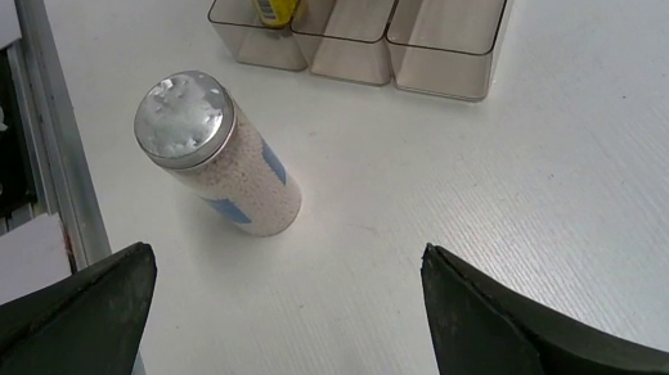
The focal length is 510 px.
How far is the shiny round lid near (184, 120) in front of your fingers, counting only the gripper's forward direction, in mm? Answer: 129 millimetres.
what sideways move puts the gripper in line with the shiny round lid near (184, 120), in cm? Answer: 6.3 centimetres to the left.
